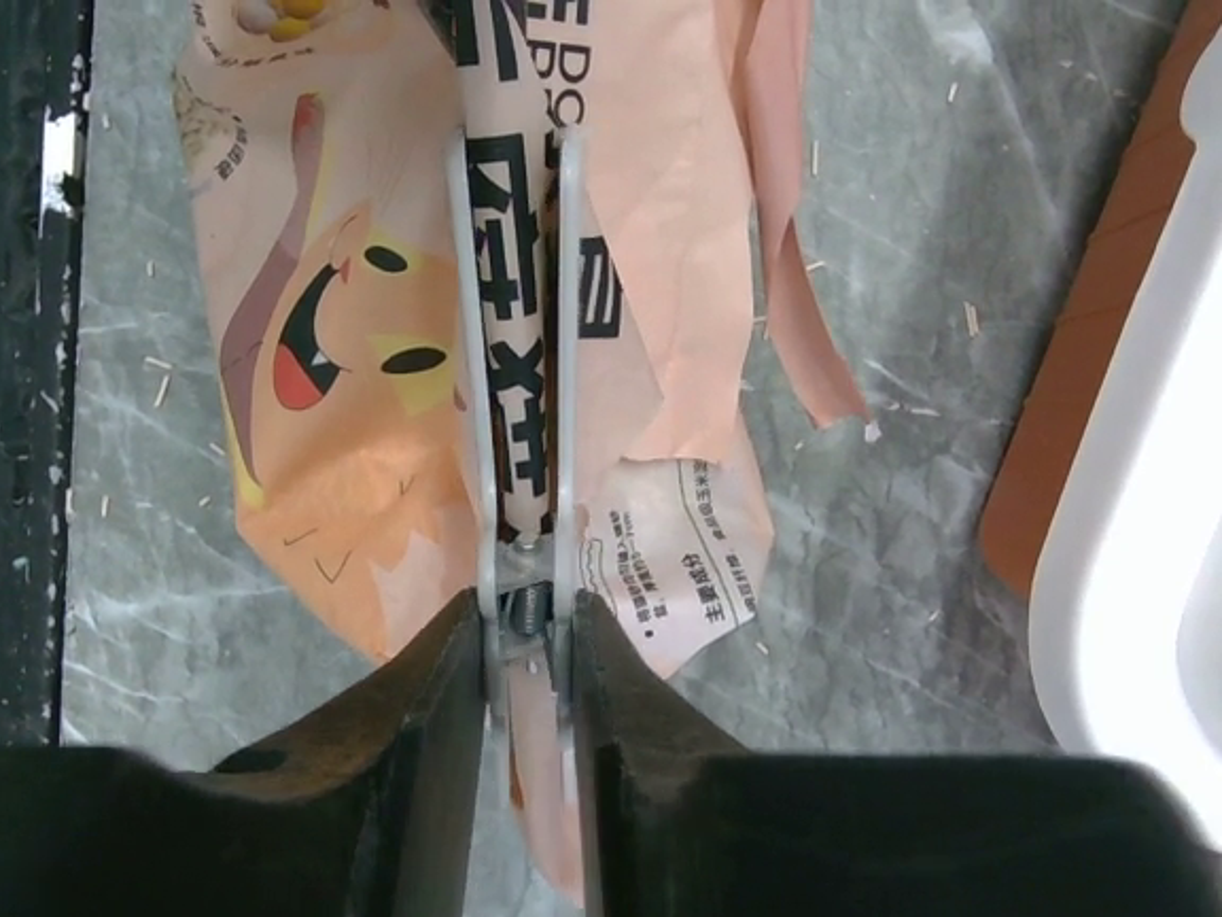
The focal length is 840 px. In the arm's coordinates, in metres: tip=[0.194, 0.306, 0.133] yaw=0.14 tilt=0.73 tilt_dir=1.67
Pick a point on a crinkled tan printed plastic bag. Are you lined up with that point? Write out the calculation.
Crinkled tan printed plastic bag: at (315, 153)
Where the gripper would land if lowered straight down: (529, 607)
Error right in the picture ≈ -0.045 m
Error up in the picture ≈ 0.088 m
Picture right, in the arm's axes = (cos(yaw), sin(yaw)) = (cos(0.14), sin(0.14)) = (0.990, 0.140)
Picture up, in the arm's axes = (-sin(yaw), cos(yaw)) = (-0.140, 0.990)
Move = error right × picture right + error up × picture up = -0.045 × (0.990, 0.140) + 0.088 × (-0.140, 0.990) = (-0.057, 0.081) m
New position = tip + move = (0.194, 0.306) + (-0.057, 0.081) = (0.137, 0.387) m
Length of the move = √((-0.057)² + 0.081²) = 0.099 m
Lined up (within 0.02 m)? 0.099 ≥ 0.02, so no
